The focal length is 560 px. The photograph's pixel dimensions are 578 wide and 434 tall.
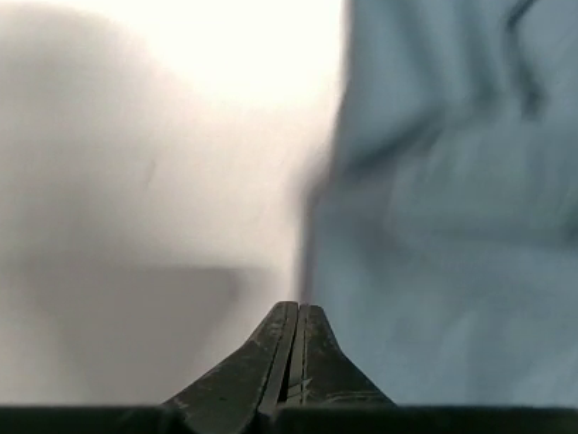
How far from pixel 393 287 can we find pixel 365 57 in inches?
3.01

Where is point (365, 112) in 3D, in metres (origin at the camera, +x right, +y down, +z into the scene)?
(0.024, -0.033, 0.176)

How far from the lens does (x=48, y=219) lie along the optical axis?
152 mm

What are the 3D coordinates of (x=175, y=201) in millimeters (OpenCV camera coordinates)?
(-33, -4, 163)

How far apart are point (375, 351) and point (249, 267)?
0.189 ft

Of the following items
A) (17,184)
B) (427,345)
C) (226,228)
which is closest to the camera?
(17,184)

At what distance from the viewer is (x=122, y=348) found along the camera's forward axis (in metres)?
0.170

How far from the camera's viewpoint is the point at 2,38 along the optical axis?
137 mm

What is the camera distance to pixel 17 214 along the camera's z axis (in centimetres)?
14.9

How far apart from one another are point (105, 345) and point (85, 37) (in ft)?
0.286

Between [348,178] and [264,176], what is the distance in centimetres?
2.8

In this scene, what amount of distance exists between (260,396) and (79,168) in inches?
3.71

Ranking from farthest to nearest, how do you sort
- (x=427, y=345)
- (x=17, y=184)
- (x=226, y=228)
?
1. (x=427, y=345)
2. (x=226, y=228)
3. (x=17, y=184)

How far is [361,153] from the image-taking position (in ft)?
0.586

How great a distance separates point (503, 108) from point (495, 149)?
1.3 centimetres

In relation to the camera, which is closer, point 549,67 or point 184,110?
point 184,110

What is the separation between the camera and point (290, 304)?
14.1cm

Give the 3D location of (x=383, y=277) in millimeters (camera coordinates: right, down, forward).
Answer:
(33, 21, 188)

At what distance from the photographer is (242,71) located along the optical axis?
159 mm

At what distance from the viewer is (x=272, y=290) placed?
0.601 feet

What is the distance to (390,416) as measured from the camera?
0.109 ft
